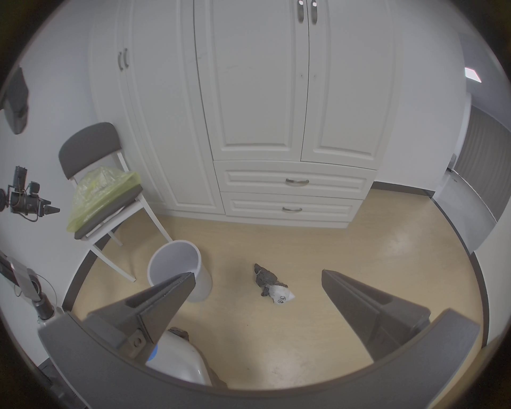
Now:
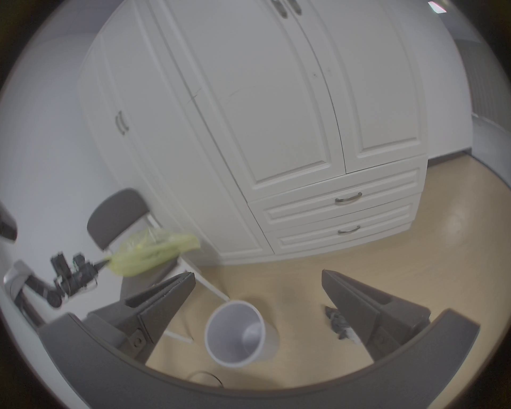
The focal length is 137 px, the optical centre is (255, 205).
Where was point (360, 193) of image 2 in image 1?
[308, 181]
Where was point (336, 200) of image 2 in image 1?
[286, 180]
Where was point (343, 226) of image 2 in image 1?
[287, 205]
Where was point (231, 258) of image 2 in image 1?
[186, 210]
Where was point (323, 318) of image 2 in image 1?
[252, 274]
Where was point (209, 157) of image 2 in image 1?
[193, 111]
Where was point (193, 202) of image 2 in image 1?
[166, 148]
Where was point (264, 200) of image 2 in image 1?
[227, 162]
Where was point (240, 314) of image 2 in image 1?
[183, 256]
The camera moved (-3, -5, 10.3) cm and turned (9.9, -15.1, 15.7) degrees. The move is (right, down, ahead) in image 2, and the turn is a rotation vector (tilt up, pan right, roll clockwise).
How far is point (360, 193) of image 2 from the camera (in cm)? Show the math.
Match in image 1: (308, 181)
Lens distortion: too large to triangulate
Depth by eye ≈ 44.5 cm
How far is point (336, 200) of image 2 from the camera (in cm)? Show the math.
Match in image 1: (286, 180)
Lens distortion: too large to triangulate
Depth by eye ≈ 48.5 cm
